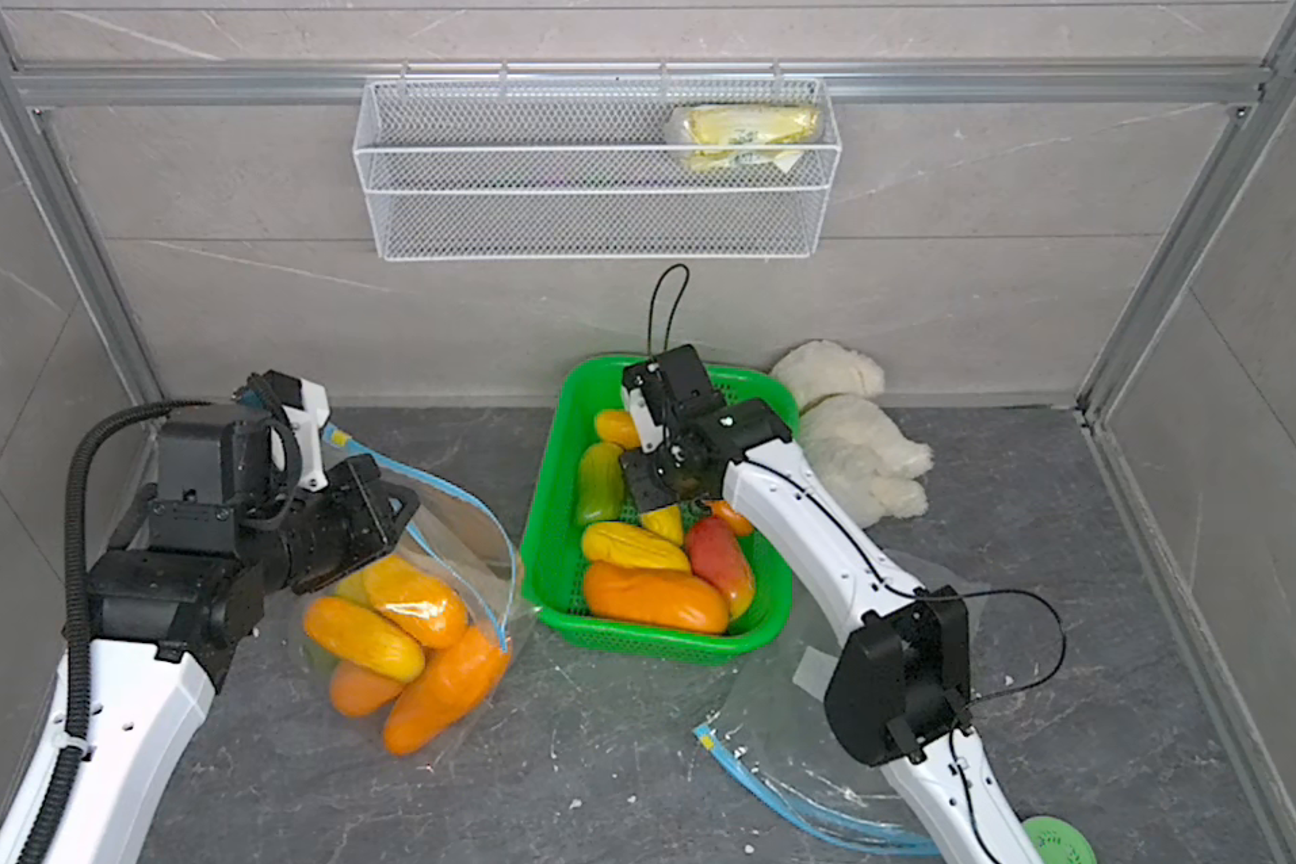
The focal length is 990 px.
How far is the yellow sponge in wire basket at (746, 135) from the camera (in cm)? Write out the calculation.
Physical span ≈ 11.6 cm
Edges: (680, 135), (811, 135)
Apparent span = 811 - 680 = 131 px
Distance from the camera = focal length · physical span / apparent span = 990 · 11.6 / 131 = 87.7 cm
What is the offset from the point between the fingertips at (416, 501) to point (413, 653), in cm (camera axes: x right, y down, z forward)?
-2.3, 13.7, 12.4
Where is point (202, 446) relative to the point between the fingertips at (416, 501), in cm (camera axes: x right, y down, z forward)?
-8.3, -3.4, -21.2
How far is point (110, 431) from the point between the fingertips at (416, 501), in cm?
23.1
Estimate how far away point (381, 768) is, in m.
0.934
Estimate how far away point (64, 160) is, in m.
1.005
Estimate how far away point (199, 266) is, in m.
1.114
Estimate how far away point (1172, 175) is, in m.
1.031
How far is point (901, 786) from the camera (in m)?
0.734
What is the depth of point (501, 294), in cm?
114.8
